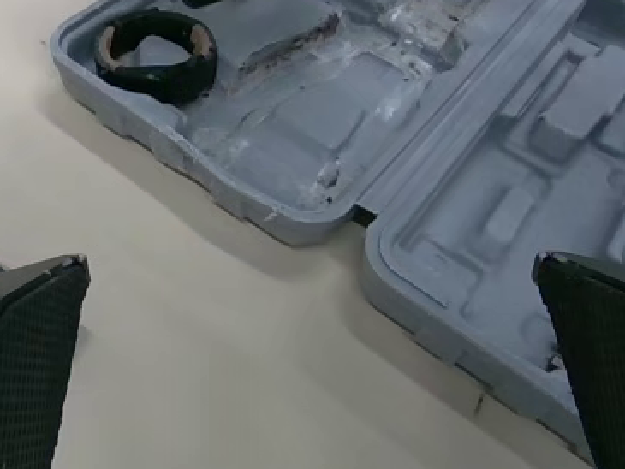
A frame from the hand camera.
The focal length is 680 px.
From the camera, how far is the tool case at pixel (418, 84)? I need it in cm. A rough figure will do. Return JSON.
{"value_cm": 25}
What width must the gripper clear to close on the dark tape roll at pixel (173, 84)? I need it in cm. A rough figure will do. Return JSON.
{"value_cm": 4}
